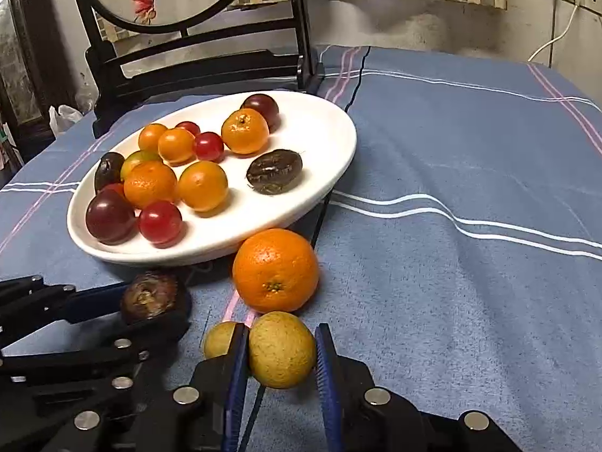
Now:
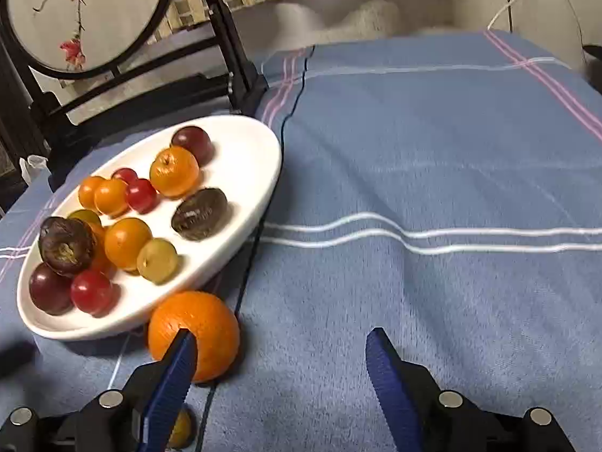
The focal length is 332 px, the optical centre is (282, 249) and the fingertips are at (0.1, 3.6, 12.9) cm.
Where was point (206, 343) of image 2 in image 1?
[296, 275]
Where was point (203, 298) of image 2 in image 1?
[295, 235]
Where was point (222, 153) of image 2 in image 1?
[288, 126]
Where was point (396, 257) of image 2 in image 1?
[451, 233]
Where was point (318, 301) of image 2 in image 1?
[383, 259]
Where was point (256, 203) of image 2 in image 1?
[337, 168]
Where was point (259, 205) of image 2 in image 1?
[339, 171]
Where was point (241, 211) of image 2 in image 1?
[313, 176]
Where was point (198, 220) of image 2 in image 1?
[277, 175]
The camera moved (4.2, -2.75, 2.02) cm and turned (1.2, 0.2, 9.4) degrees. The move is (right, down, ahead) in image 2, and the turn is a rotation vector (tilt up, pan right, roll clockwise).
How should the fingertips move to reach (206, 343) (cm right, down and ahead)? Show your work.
In image 1: (296, 275)
Lens distortion: small
Corrected for the turn = (296, 275) rotated by (-1.2, -0.2, -9.4) degrees = (300, 279)
Disparity in x = 300 − 206 = 94 px
Pixels from centre = 300 − 282 = 18 px
Depth = (focal length × move right − pixels from centre × move ahead) ÷ disparity = (332 × 4.2 − 18 × 2.02) ÷ 94 = (1394.4 − 36.36) ÷ 94 = 1358.04 ÷ 94 = 14.4 cm
Right of the camera ≈ -3.5 cm
Down from the camera ≈ 4.3 cm
From the fingertips = (right, down, depth) − fingertips = (-3.5, 4.3, 14.4) − (0.1, 3.6, 12.9) = (-3.6, 0.7, 1.5) cm
Between the fingers? maybe
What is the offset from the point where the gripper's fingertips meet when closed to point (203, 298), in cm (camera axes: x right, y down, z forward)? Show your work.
In image 1: (295, 235)
Lens distortion: small
Corrected for the turn = (295, 235) rotated by (-1.2, -0.2, -9.4) degrees = (292, 240)
Disparity in x = 292 − 203 = 89 px
Pixels from centre = 292 − 282 = 10 px
Depth = (focal length × move right − pixels from centre × move ahead) ÷ disparity = (332 × 4.2 − 10 × 2.02) ÷ 89 = (1394.4 − 20.2) ÷ 89 = 1374.2 ÷ 89 = 15.4 cm
Right of the camera = (x − centre x) × depth ÷ focal length = (203 − 282) × 15.4 ÷ 332 = -3.7 cm
Down from the camera = (y − centre y) × depth ÷ focal length = (298 − 249) × 15.4 ÷ 332 = 2.3 cm
From the fingertips = (right, down, depth) − fingertips = (-3.7, 2.3, 15.4) − (0.1, 3.6, 12.9) = (-3.8, -1.3, 2.5) cm
Between the fingers? no
